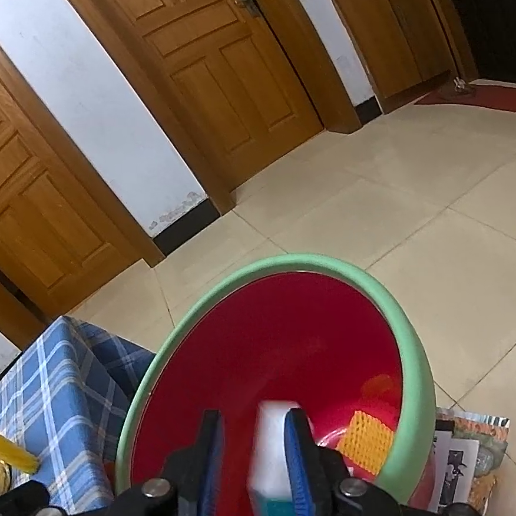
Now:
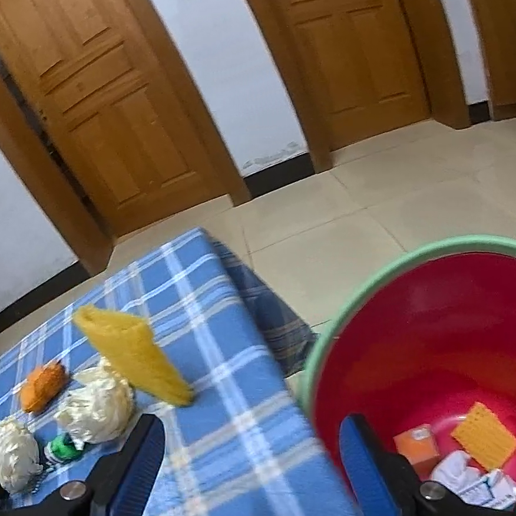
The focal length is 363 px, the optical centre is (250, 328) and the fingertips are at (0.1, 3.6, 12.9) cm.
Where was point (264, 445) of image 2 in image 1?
[69, 496]
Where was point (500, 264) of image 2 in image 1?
[291, 283]
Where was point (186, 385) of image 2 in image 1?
[32, 457]
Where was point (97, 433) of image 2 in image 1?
out of view
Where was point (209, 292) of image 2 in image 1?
[55, 376]
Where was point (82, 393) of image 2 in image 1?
out of view
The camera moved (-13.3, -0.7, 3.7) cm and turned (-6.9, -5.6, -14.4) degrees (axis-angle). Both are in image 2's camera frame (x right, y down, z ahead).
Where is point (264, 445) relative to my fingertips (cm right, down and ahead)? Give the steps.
Match in image 1: (69, 496)
Lens distortion: too large to triangulate
Depth: about 19.5 cm
Right of the camera: about 0.8 cm
Down from the camera: about 6.6 cm
From the fingertips = (right, down, depth) - fingertips = (0.8, 6.6, 19.5) - (0.1, 3.6, 12.9) = (0.7, 3.0, 6.6) cm
Would closing now pinch that exact spot? no
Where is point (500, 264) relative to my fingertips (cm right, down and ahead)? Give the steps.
Match in image 1: (291, 283)
Lens distortion: too large to triangulate
Depth: about 24.0 cm
Right of the camera: about 20.3 cm
Down from the camera: about -5.2 cm
From the fingertips = (right, down, depth) - fingertips = (20.3, -5.2, 24.0) - (0.1, 3.6, 12.9) = (20.2, -8.8, 11.1) cm
Would closing now pinch that exact spot? no
